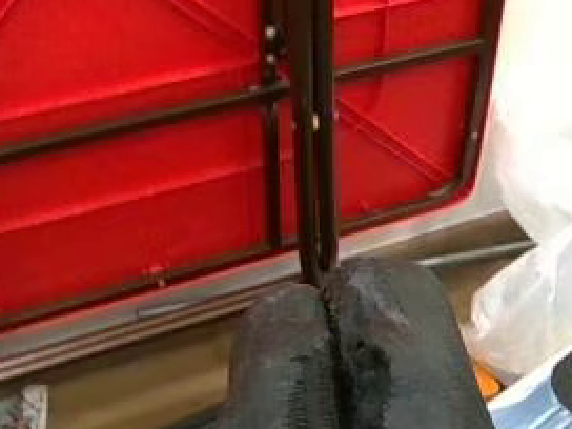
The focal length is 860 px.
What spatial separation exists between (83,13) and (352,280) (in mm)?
691

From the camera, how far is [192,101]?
828 millimetres

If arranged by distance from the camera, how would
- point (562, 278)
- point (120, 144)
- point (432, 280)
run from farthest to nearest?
point (562, 278) > point (120, 144) > point (432, 280)

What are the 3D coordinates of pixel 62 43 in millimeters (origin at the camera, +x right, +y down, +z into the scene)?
(-196, -151, 740)

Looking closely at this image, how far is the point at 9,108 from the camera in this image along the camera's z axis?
76.3 centimetres

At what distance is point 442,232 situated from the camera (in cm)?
121.1

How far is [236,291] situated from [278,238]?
0.268ft

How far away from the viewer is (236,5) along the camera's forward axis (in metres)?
0.781

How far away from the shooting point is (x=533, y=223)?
1.052 metres

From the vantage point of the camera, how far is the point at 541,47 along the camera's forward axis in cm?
106.3

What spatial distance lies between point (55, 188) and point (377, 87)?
0.351m

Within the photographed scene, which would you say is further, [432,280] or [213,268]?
[213,268]

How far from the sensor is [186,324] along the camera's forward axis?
3.211ft

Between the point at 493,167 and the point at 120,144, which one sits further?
the point at 493,167

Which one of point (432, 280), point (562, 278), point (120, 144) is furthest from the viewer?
point (562, 278)

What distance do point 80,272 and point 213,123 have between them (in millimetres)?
221

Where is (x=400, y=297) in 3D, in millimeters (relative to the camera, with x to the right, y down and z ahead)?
(11, 8, 84)

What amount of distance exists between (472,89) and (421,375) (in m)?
0.927

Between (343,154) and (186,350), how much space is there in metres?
0.366

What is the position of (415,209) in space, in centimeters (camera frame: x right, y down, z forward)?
(15.8, -0.8, 103.7)

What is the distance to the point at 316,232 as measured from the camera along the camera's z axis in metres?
0.897

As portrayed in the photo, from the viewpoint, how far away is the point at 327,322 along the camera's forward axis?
88 mm
